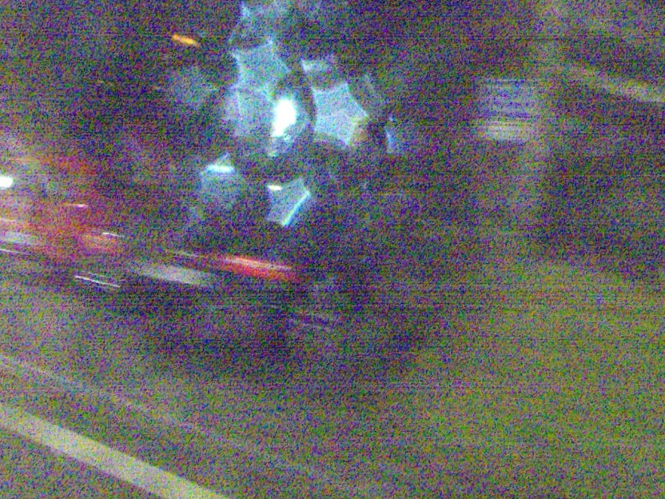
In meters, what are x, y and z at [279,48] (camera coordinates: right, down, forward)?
(-1.08, -4.07, 16.68)

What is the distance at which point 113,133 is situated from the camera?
18129 millimetres

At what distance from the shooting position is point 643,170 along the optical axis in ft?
45.3

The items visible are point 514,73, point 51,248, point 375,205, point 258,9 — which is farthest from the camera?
point 375,205

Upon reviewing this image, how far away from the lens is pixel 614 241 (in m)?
14.9

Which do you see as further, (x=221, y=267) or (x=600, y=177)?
(x=600, y=177)

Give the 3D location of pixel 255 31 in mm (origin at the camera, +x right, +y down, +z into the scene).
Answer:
(-1537, -4296, 16225)

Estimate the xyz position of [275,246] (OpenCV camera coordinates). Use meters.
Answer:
(-0.43, -0.02, 6.24)

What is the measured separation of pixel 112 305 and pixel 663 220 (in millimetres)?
10046

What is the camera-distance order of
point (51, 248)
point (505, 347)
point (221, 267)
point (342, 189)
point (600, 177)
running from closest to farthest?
point (505, 347)
point (221, 267)
point (51, 248)
point (600, 177)
point (342, 189)

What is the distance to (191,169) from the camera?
62.3 ft

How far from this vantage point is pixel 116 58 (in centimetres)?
1804

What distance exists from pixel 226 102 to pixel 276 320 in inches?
385

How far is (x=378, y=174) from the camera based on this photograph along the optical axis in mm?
21812

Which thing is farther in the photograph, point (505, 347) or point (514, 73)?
point (514, 73)

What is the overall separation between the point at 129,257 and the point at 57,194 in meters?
3.45

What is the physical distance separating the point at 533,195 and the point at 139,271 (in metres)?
11.2

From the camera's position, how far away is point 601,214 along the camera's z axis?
13.4 metres

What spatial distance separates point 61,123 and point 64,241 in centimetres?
999

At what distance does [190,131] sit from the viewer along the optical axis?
1885 cm

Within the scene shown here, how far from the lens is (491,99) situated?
28.3 ft

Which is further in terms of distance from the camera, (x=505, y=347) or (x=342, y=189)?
(x=342, y=189)

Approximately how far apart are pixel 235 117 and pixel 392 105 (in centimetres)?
306
